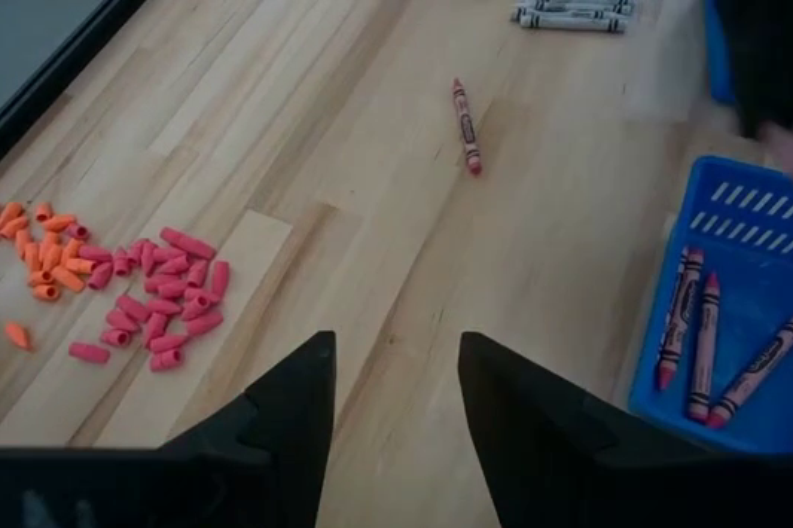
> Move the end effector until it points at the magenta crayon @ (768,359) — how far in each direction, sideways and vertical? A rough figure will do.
right by 0.21 metres; down by 0.08 metres
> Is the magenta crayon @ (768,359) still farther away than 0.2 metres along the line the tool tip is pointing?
no
